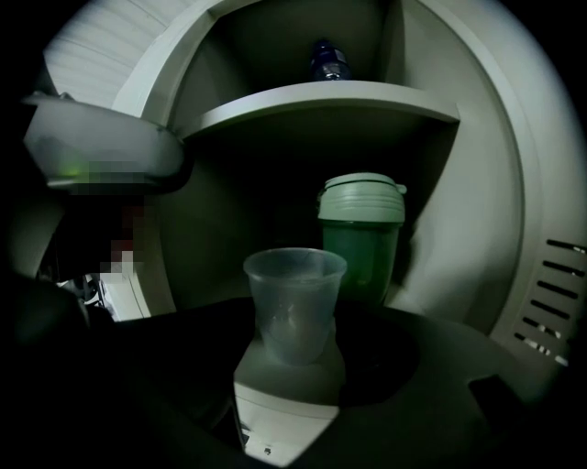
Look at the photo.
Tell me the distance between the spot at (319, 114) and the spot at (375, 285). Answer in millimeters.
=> About 159 mm.
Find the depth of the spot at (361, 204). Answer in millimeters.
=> About 101 mm.
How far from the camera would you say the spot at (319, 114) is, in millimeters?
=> About 96 mm.
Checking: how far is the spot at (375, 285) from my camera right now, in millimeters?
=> About 112 mm.
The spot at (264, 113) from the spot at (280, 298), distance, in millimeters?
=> About 139 mm.
